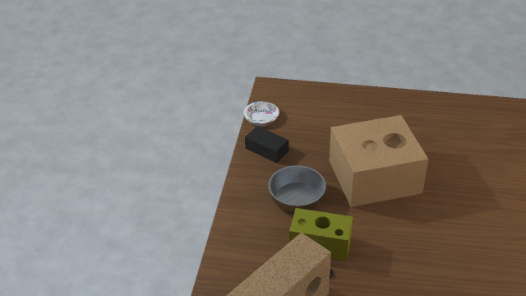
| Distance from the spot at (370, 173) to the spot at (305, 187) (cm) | 12 cm |
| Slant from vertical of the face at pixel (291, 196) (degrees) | 90° |
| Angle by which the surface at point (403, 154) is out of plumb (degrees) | 90° |
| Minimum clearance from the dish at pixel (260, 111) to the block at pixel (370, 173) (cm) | 13 cm |
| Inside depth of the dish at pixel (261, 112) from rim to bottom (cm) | 1 cm |
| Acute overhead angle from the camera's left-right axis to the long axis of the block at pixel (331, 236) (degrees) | 13° |
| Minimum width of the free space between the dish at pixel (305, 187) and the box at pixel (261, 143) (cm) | 4 cm |
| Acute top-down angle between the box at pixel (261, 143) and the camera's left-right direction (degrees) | 36° |
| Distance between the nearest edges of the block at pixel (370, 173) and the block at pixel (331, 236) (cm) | 6 cm |
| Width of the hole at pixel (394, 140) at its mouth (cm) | 4 cm |
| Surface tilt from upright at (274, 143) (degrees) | 90° |
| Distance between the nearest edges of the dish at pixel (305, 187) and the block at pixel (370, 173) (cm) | 3 cm |
